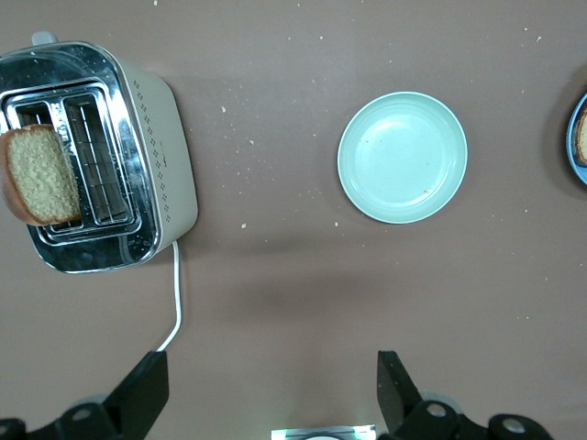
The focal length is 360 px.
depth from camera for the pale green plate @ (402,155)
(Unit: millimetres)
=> 555
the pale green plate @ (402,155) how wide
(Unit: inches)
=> 7.8
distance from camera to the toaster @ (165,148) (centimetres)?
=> 44.9
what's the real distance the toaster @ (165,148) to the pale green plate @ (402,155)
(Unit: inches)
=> 13.7
